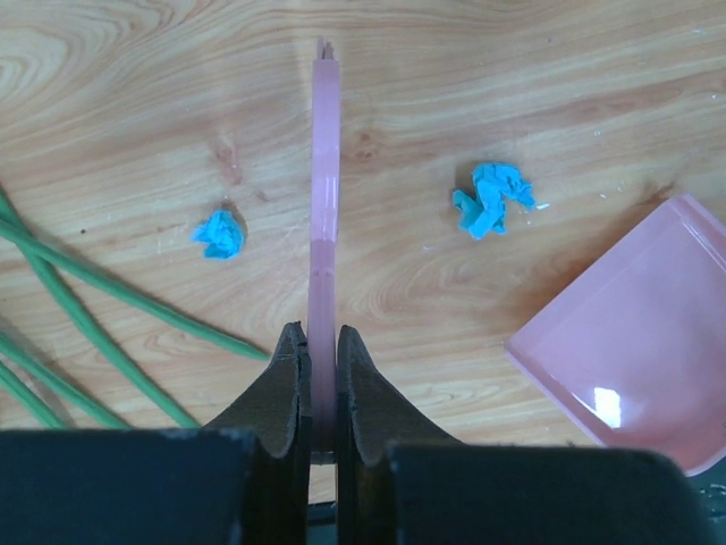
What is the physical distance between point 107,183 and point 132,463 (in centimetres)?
34.0

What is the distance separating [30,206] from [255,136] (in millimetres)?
169

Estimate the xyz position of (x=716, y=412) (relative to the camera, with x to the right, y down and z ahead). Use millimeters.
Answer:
(231, 92, 334)

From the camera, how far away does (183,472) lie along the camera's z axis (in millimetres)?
31

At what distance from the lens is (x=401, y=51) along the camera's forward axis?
301 mm

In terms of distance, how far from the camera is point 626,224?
0.34 m

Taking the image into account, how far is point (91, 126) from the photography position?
1.021ft

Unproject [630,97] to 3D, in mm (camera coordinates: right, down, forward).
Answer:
(163, -108, 311)

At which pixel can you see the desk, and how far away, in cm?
[580, 68], 30.6 cm

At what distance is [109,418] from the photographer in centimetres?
37.4

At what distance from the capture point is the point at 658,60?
0.30 m

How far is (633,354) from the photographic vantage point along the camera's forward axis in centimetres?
34.9

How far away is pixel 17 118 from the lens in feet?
1.01

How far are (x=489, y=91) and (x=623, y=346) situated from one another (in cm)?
19.7

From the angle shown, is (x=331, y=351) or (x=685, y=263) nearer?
(x=331, y=351)

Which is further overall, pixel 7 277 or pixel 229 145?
pixel 7 277

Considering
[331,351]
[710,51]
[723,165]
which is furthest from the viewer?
[723,165]

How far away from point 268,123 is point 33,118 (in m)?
0.16
